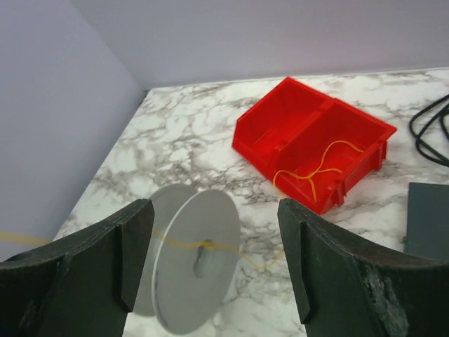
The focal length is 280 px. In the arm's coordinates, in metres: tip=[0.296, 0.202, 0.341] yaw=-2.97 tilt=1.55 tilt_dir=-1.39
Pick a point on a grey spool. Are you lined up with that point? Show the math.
Grey spool: pixel (194, 262)
Where the gripper would land if lowered straight down: (313, 317)
Gap right in the image ≈ -0.128 m
Gap up in the image ≈ 0.058 m
Image right, in the arm's axes = (cos(yaw), sin(yaw)) = (cos(-2.97), sin(-2.97)) = (-0.985, -0.171)
Image up, in the arm's axes = (-sin(yaw), cos(yaw)) = (0.171, -0.985)
Move = gap right · image right + gap up · image up = -0.128 · (-0.985, -0.171) + 0.058 · (0.171, -0.985) = (0.136, -0.035) m
Target = tip + move = (0.296, 0.202) + (0.136, -0.035) = (0.432, 0.167) m
Length of the move = √(0.136² + (-0.035)²) = 0.140 m
Lined up (within 0.02 m)? 0.140 ≥ 0.02, so no
